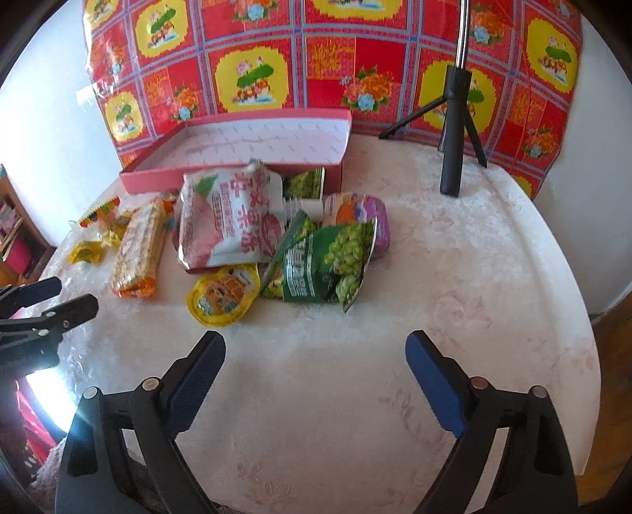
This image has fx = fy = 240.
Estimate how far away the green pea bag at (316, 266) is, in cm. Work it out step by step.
Real size ≈ 4.4 cm
Edges: (310, 302), (324, 227)
Apparent size = √((324 - 310)² + (302 - 227)²) = 76 px
Depth = focal length · real size / apparent size = 240 · 4.4 / 76 = 13.9 cm
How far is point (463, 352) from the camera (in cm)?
12.0
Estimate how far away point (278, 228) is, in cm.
15.1
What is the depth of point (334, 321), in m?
0.138
